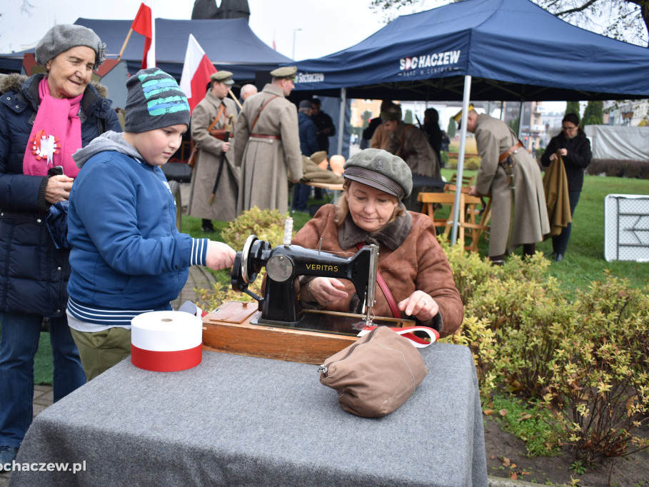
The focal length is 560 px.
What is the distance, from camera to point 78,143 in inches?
95.5

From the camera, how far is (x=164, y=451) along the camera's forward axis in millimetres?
1203

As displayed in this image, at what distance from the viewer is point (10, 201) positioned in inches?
89.4

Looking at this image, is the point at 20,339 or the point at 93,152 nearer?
the point at 93,152

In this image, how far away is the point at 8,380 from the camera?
2.42m

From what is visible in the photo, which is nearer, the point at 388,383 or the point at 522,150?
the point at 388,383

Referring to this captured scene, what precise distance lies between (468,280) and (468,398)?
124 inches

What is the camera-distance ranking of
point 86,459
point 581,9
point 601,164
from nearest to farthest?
point 86,459
point 581,9
point 601,164

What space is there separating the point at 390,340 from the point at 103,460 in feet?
2.55

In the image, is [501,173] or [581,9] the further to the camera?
[581,9]

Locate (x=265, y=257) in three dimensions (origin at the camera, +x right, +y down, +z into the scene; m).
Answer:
(-0.19, 0.05, 1.82)

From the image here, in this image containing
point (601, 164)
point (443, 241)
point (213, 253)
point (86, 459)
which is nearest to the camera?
point (86, 459)

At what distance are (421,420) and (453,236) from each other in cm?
541

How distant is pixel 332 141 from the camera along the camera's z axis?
45.6 ft

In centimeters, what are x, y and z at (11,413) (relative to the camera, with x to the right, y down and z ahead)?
(-140, 76, 245)

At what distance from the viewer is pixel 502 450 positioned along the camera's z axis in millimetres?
2942

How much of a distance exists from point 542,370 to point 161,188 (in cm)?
257

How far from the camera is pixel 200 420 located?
129 cm

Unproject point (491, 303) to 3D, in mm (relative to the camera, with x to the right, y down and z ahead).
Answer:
(1182, 422, 3979)

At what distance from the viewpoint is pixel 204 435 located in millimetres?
1225

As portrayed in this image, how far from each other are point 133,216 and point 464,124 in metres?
5.53

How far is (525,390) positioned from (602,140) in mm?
35014

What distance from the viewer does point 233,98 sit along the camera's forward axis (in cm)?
942
